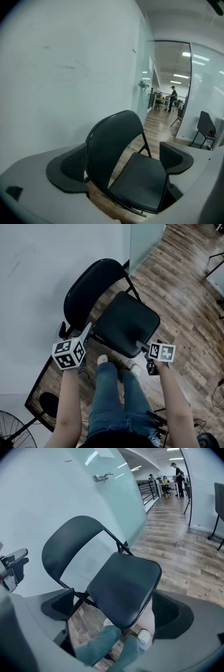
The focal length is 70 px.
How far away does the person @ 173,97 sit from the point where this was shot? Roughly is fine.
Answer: 2923 mm.
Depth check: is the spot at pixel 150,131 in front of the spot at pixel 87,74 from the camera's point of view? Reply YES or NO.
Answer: NO.
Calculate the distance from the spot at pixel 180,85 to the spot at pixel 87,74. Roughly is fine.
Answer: 6027 mm.
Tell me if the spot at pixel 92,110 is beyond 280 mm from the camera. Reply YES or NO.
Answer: YES.
